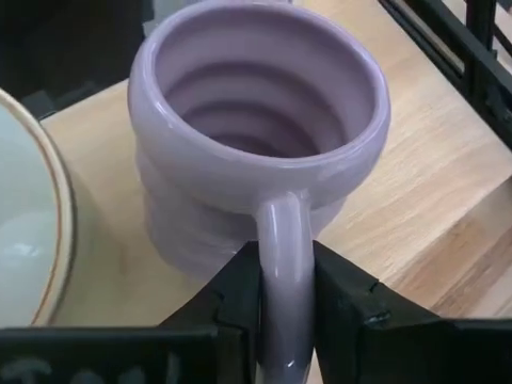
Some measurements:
(1) how far left-right is the shelf board seen at 414,213 relative to the hand
(A) right: 10.0 centimetres
(B) left: 10.0 centimetres
Solution: A
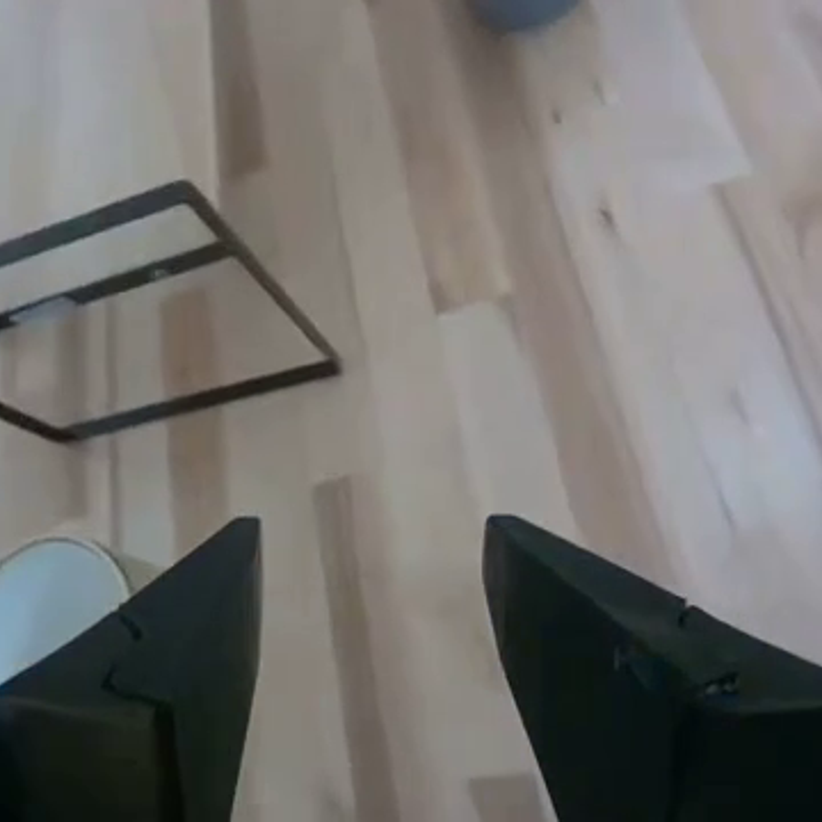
(2) how far left-right is the white mug seen at 39,617 relative to the hand
(A) left: 13.5 centimetres
(B) right: 13.5 centimetres
Solution: A
